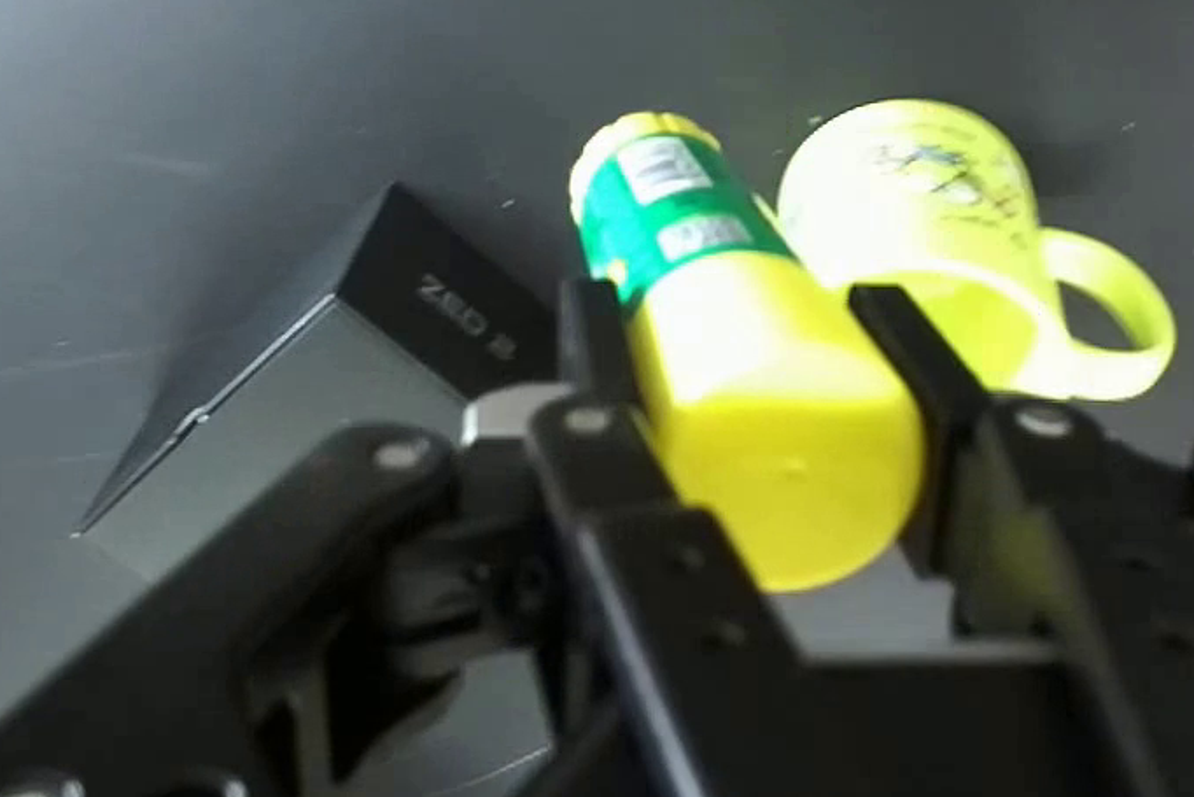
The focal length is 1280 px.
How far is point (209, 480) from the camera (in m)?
0.508
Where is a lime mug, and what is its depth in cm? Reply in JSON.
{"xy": [911, 191], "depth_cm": 38.8}
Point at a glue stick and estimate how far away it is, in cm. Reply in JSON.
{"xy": [758, 375], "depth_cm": 14.1}
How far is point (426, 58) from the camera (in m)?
0.468
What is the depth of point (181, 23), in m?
0.484
